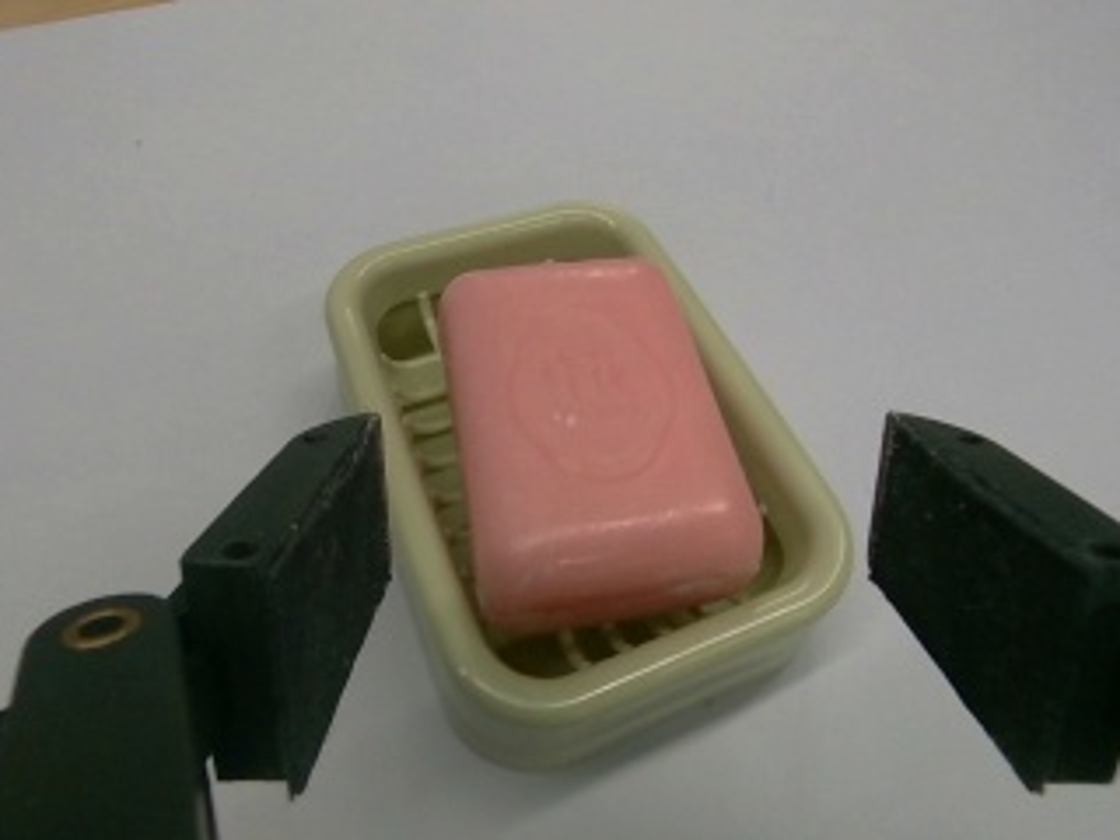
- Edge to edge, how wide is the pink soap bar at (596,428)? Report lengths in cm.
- 5.0 centimetres
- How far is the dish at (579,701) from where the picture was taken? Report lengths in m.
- 0.130 metres
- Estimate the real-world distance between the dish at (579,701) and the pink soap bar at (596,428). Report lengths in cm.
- 4.8 centimetres
